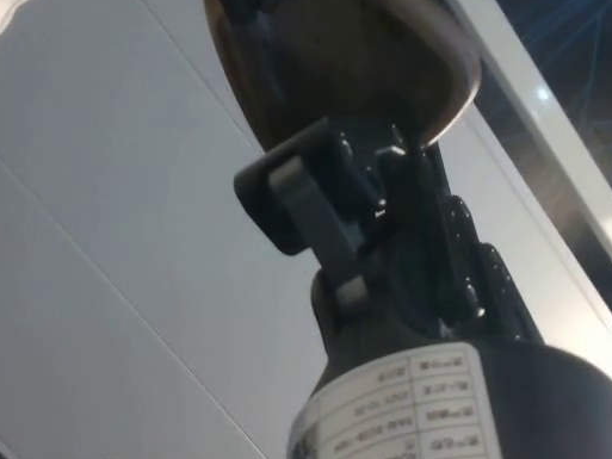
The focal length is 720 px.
is pixel (x=537, y=221) closer than 1 m to the camera
Answer: no
depth from camera for pixel (x=30, y=450)
Measure in metres. Digits only.
Answer: 1.55
Has pixel (x=538, y=184) got more than 0.8 m of space between it and the camera?
Answer: yes
